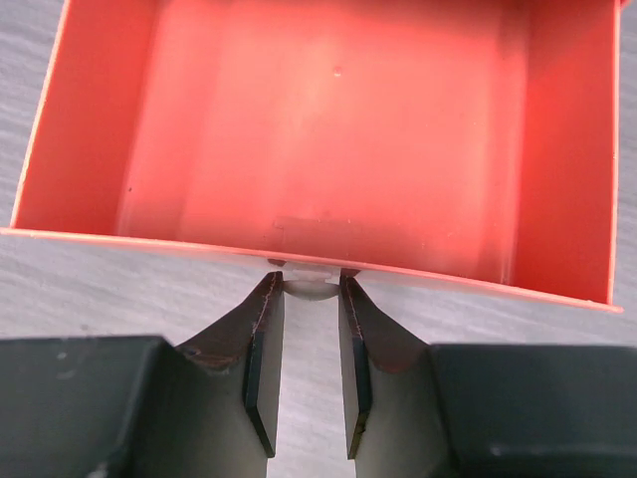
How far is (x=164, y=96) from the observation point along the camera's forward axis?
17.8 cm

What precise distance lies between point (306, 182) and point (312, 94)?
0.043 metres

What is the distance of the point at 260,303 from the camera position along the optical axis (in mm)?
112

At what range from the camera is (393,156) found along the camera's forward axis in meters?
0.178

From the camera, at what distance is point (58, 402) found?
3.2 cm

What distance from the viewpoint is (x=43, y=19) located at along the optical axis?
27.1 centimetres

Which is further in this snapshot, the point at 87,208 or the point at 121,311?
the point at 121,311

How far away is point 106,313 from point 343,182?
0.179 meters

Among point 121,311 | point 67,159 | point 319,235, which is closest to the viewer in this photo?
point 67,159

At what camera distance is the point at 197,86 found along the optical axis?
0.181 metres

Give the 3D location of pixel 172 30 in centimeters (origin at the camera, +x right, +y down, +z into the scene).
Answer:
(-6.9, -9.8, 18.2)

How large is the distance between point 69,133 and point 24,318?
18.0 centimetres

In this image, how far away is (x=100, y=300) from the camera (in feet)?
0.817

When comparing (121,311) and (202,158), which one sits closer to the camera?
(202,158)

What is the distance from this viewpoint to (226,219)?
6.81 inches

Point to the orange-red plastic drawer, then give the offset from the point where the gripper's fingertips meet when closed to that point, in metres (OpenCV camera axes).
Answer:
(91, 149), offset (-0.082, -0.051, -0.007)

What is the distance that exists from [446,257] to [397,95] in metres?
0.078

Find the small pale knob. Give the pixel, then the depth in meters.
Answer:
(307,285), 0.133 meters

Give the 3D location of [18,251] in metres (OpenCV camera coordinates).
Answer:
(-0.197, 0.008, 0.252)
